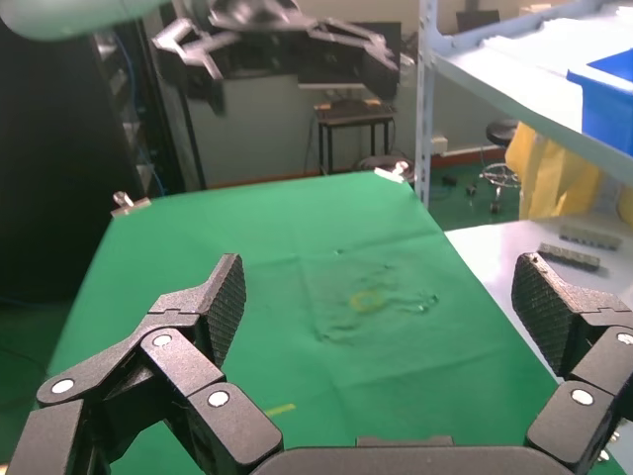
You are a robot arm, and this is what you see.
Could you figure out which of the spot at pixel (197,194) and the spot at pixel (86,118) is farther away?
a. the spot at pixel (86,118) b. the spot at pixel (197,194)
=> a. the spot at pixel (86,118)
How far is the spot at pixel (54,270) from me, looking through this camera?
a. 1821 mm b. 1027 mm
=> a. 1821 mm
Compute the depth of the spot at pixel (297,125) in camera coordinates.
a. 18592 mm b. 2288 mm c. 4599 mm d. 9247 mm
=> b. 2288 mm
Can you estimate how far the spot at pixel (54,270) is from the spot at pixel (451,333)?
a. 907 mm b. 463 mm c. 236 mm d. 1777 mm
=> d. 1777 mm
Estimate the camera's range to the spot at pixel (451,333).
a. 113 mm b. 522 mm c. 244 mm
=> b. 522 mm
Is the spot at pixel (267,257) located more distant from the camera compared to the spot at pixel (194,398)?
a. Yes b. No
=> a. Yes
